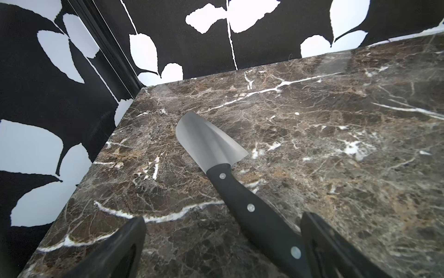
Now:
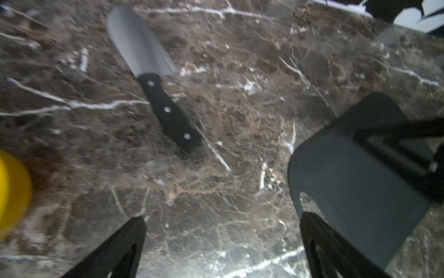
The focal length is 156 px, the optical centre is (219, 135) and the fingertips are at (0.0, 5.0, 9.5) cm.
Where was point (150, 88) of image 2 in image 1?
[222, 182]
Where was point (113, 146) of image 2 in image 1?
out of view
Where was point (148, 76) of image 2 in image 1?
[217, 168]
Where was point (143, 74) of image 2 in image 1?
[211, 168]
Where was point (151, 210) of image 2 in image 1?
out of view
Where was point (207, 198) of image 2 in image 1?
out of view
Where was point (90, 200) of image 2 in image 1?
out of view
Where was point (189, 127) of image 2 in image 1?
[290, 231]
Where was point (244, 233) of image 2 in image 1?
out of view
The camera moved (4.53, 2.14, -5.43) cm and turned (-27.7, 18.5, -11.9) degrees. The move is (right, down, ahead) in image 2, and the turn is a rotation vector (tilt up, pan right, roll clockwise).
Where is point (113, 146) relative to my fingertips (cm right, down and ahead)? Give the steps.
Same point in image 1: out of view, so can't triangulate
Depth by eye ≈ 21.4 cm
Right of the camera = (x - centre x) × depth / focal length = (113 - 219) × 21.4 / 156 = -14.5 cm
Down from the camera = (y - centre y) × depth / focal length = (146 - 135) × 21.4 / 156 = 1.5 cm
Offset = (right, down, depth) - fingertips = (-14.5, 1.5, 21.4) - (0.0, 5.0, 9.5) = (-14.5, -3.5, 11.9) cm
If I closed now, would that point be between the fingertips? no
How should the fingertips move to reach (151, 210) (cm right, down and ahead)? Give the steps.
Same point in image 1: out of view, so can't triangulate
Depth by eye ≈ 20.3 cm
Right of the camera ≈ -8.8 cm
Down from the camera ≈ 9.1 cm
Offset = (right, down, depth) - fingertips = (-8.8, 9.1, 20.3) - (0.0, 5.0, 9.5) = (-8.8, 4.1, 10.8) cm
If I closed now, would that point be between the fingertips? no
